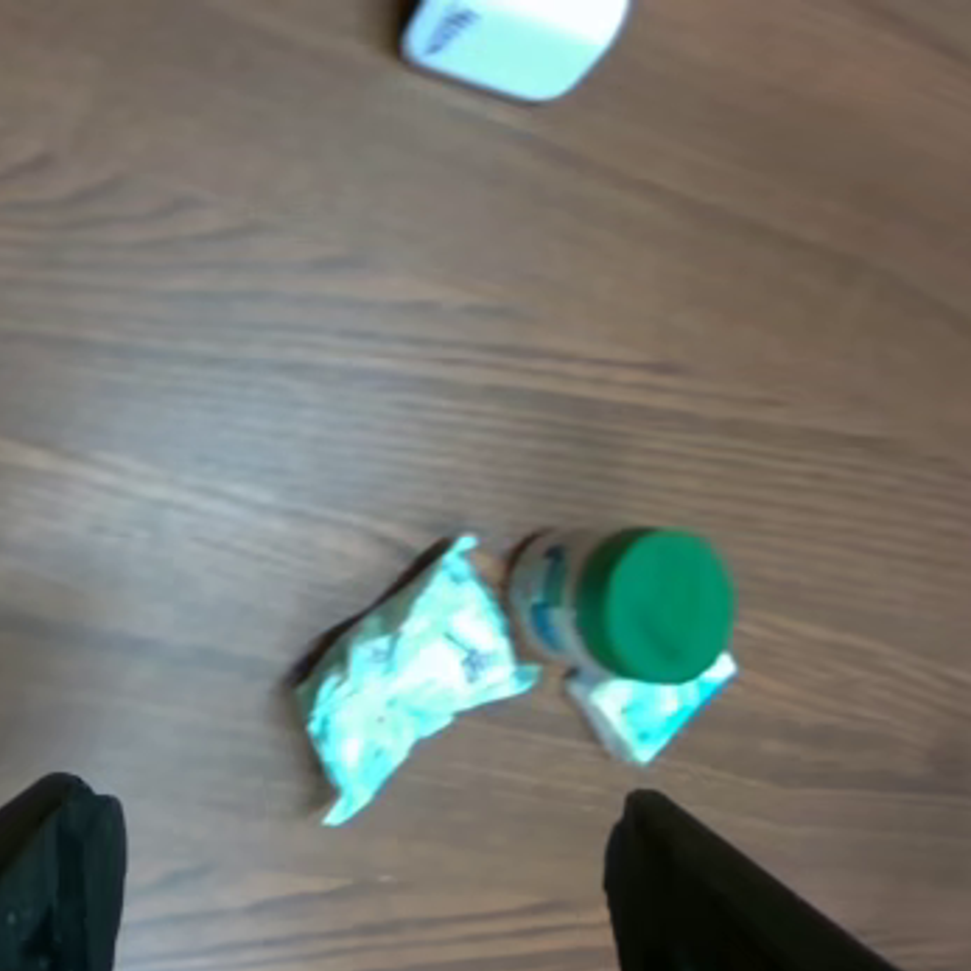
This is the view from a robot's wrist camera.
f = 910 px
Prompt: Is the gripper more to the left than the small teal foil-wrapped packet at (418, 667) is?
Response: Yes.

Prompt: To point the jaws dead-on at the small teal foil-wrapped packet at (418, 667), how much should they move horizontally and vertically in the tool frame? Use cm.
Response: right by 3; down by 17

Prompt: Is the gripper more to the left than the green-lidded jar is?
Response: Yes.

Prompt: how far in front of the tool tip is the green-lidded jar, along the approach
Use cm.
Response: 25

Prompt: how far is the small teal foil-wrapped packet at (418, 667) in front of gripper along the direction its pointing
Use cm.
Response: 26

